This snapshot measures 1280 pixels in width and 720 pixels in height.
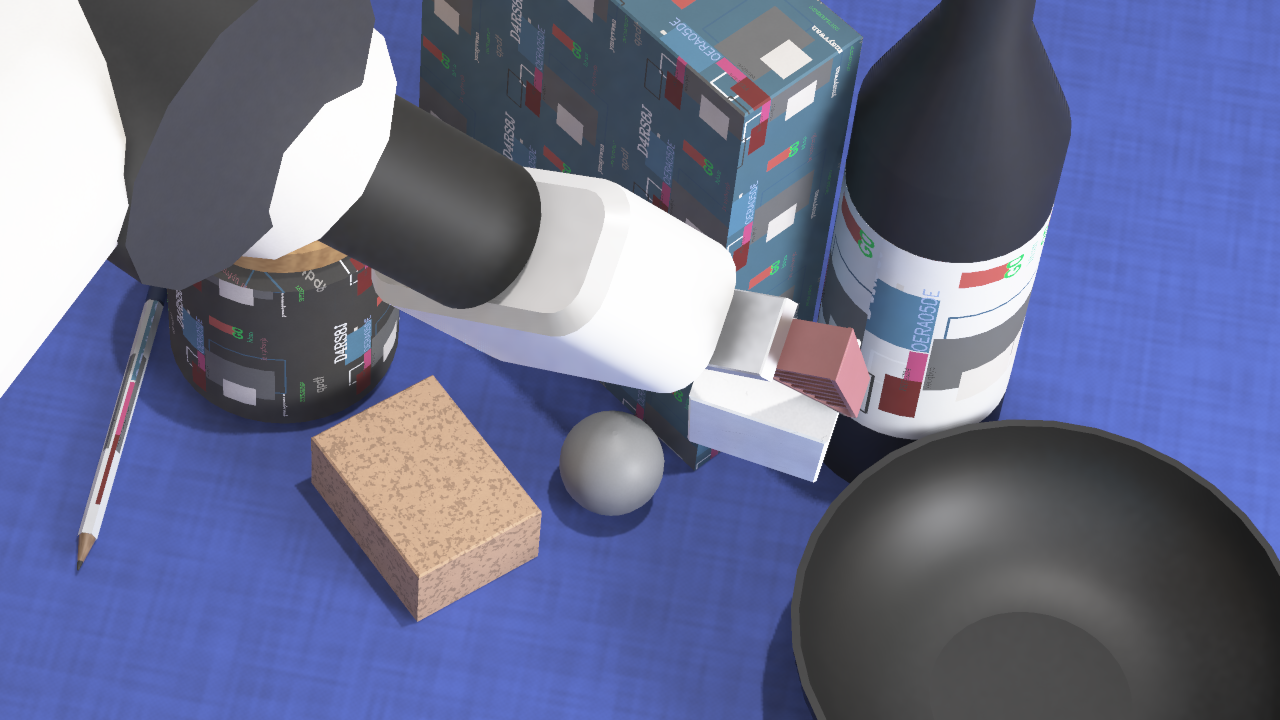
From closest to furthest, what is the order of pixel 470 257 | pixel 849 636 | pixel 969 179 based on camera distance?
pixel 470 257, pixel 969 179, pixel 849 636

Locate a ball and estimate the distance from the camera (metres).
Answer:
(611, 463), 1.397 metres

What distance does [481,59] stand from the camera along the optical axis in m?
1.392

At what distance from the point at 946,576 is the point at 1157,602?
80 millimetres

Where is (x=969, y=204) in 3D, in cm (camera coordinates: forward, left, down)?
(129.3, -11.4, -5.4)

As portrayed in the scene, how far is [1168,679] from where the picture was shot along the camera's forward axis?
1.395 metres

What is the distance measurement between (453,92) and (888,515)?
231mm

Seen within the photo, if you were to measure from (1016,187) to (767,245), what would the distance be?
0.104 meters

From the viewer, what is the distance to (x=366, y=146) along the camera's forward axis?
0.939 m

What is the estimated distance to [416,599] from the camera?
1.381 meters

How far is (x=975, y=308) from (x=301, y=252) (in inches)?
9.63

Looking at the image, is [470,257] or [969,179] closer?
[470,257]

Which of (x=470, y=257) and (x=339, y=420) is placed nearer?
(x=470, y=257)

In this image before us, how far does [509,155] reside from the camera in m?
1.417

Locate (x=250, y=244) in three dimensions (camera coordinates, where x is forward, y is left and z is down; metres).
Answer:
(0.935, 0.097, -0.029)

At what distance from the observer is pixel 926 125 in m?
1.281

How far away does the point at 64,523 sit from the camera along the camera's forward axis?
4.621ft

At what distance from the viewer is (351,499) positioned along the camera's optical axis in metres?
1.394
